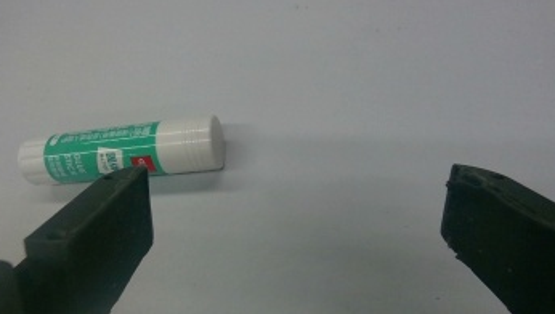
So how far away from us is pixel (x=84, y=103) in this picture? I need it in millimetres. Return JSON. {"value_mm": 202}
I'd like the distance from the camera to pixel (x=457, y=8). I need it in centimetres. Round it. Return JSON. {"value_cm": 20}
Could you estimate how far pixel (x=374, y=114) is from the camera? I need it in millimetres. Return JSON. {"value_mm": 172}
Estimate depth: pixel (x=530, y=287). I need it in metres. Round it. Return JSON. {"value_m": 0.07}
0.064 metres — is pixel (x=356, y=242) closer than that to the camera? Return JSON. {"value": false}
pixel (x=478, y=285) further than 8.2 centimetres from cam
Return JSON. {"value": true}
